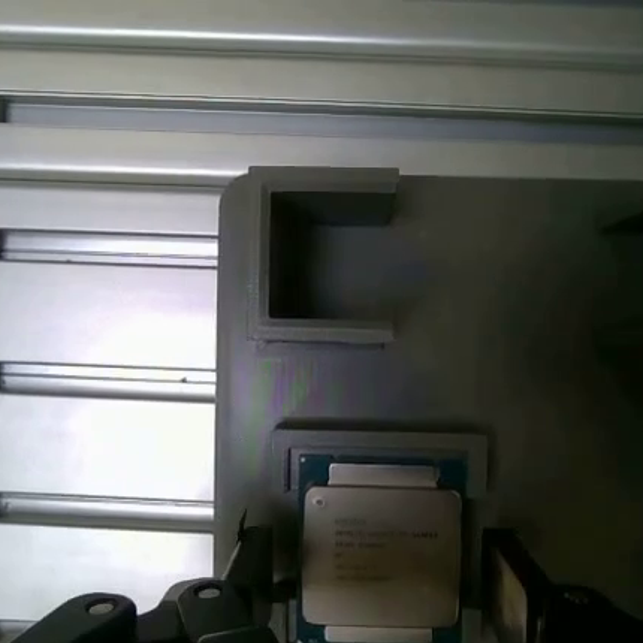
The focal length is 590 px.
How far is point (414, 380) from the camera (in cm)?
16.8
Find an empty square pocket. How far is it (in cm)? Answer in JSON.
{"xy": [326, 254], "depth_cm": 16.7}
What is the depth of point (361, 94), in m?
0.17
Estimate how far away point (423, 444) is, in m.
0.16
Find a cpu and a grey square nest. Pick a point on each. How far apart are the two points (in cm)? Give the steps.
Cpu: at (380, 554), depth ≈ 15.6 cm
Grey square nest: at (385, 449), depth ≈ 15.7 cm
Gap in the image plane ≈ 2.7 cm
Depth gap = 15.7 - 15.6 = 0.1 cm
Distance = √(gap in the image plane² + depth gap²) = √(2.7² + 0.1²) = 2.7 cm
